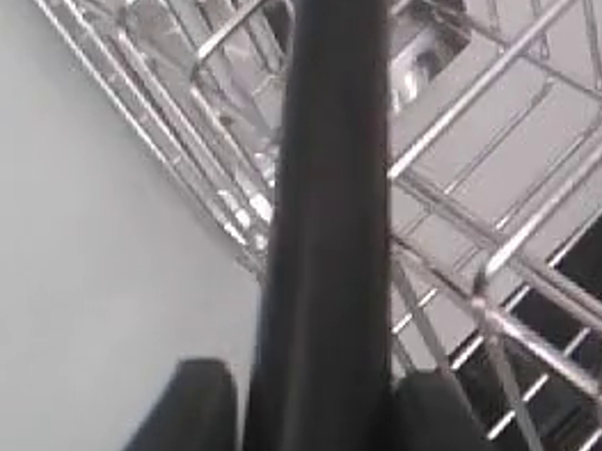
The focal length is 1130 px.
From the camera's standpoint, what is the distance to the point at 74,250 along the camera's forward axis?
0.892 feet

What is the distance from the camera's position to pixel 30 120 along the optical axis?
0.791ft

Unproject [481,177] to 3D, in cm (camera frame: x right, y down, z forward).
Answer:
(6.5, -1.7, 40.1)

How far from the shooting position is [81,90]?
246 millimetres

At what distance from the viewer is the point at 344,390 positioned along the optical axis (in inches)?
4.19

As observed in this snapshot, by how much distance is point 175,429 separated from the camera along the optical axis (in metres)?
0.10

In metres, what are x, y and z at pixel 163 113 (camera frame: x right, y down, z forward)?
(-0.032, -0.026, 0.261)

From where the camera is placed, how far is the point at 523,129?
1.328 ft

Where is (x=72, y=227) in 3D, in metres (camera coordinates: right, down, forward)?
(-0.054, 0.000, 0.267)

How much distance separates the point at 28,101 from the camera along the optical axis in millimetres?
238

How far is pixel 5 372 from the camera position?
278mm

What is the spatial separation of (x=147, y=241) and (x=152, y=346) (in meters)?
0.04

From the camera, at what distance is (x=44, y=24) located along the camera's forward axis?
0.754 feet
